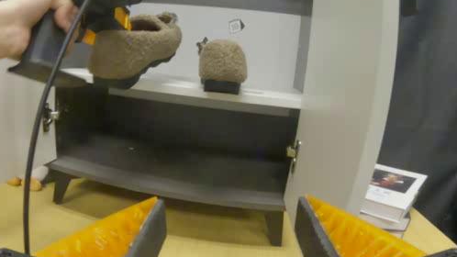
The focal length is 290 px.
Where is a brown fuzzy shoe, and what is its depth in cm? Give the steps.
Position in the image: (221, 54)
Edges: (199, 64), (246, 68)
Span in the image = √((246 - 199)² + (68 - 64)²) = 47 px
Real span ≈ 6.7 cm
Depth = focal length · real span / span in the image = 290 · 6.7 / 47 = 41.3 cm
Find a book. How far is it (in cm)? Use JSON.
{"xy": [393, 192], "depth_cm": 55.7}
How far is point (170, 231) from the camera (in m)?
0.486
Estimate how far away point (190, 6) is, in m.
0.744
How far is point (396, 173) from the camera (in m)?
0.677
